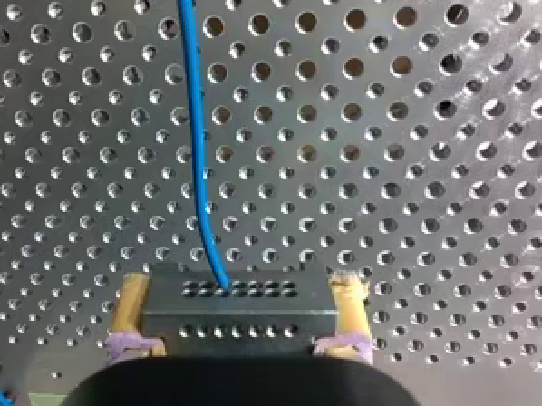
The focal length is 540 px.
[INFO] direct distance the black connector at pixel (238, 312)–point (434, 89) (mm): 178
